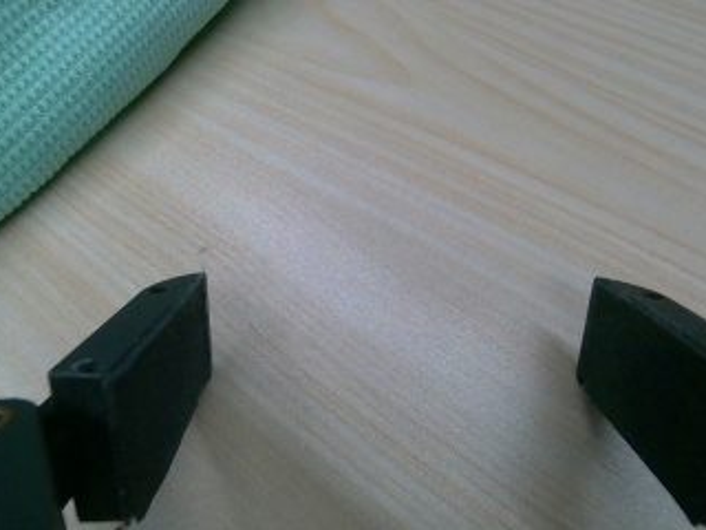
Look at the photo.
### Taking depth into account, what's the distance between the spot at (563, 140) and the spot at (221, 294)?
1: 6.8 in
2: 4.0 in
2

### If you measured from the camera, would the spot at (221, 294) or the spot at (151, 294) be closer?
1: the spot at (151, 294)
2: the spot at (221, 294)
1

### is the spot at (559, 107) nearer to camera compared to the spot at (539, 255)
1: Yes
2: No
2

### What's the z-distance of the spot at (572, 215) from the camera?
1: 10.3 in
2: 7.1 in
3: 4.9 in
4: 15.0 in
3

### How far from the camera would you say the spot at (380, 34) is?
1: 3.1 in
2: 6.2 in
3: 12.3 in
2

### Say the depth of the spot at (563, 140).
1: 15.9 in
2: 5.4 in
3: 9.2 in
2

